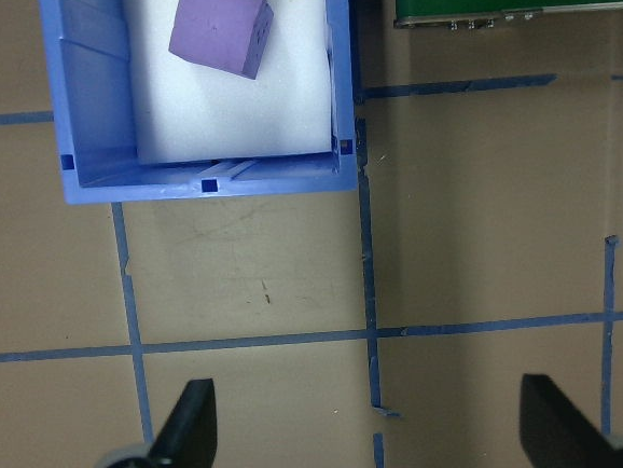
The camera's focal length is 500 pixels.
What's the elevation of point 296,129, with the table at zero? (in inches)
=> 1.4 inches
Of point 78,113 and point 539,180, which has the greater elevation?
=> Point 78,113
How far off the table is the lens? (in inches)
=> 19.0 inches
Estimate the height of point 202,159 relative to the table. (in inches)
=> 1.5 inches
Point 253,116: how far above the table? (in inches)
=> 1.4 inches
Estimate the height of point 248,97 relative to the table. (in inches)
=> 1.4 inches
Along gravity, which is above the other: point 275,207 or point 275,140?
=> Point 275,140
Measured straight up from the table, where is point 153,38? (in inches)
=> 1.5 inches
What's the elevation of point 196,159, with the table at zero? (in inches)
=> 1.5 inches
